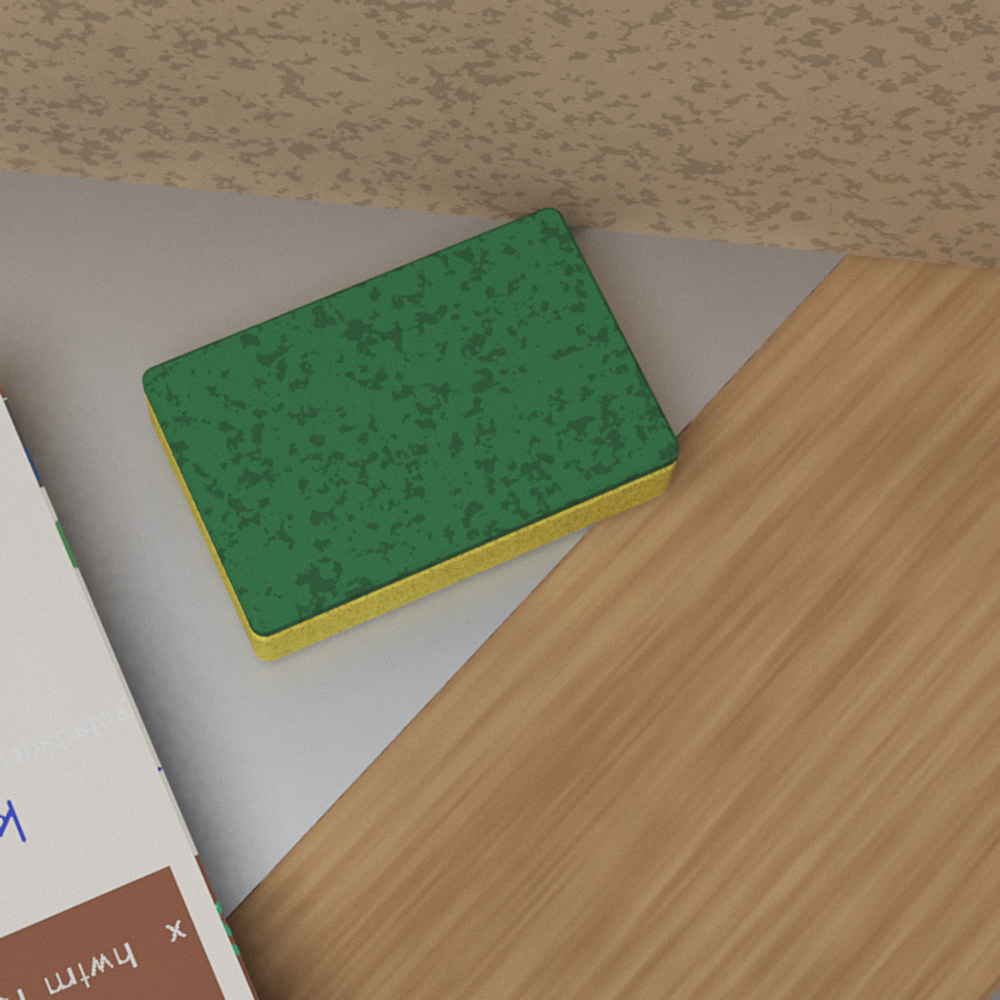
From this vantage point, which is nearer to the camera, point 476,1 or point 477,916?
point 476,1

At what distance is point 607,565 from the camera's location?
2.130ft

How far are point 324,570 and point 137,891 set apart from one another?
0.275 ft

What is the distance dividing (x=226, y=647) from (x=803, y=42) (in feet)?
0.63

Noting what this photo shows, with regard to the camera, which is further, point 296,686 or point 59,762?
point 296,686

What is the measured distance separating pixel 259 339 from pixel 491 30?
0.313 feet

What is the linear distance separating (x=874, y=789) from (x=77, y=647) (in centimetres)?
18.6

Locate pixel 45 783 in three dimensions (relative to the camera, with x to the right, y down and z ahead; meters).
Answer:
(-0.098, 0.061, 0.591)

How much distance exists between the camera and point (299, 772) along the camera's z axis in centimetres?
62.7

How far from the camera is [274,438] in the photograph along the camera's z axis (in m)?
0.62

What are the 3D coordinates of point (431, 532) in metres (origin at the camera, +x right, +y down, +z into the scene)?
(-0.016, 0.007, 0.619)

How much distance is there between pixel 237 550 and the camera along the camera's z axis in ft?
2.02

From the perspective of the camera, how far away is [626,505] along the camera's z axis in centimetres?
64.6

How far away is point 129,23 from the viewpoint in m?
0.60

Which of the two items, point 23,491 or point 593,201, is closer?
point 23,491

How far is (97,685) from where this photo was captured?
59.8cm

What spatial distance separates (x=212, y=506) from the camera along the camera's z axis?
619 mm
